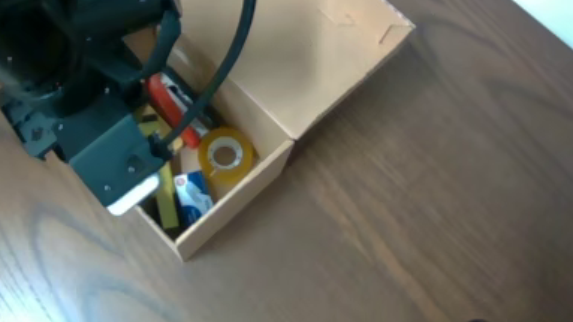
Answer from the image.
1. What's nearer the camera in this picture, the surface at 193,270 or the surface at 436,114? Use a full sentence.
Of the surface at 193,270 and the surface at 436,114, the one in front from the camera's view is the surface at 193,270.
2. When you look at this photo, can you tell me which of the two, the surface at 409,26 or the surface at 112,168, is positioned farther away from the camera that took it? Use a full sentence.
Of the surface at 409,26 and the surface at 112,168, the one with the larger depth is the surface at 409,26.
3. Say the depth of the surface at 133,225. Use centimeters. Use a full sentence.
Seen from the camera, the surface at 133,225 lies at a depth of 47.0 cm.
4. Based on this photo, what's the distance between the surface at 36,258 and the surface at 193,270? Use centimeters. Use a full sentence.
As the crow flies, the surface at 36,258 to the surface at 193,270 is 15.6 cm.
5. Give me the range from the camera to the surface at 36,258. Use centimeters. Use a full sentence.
The surface at 36,258 is at a depth of 44.5 cm.
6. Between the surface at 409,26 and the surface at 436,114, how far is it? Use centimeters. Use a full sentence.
Between the surface at 436,114 and the surface at 409,26, the distance is 14.7 cm.
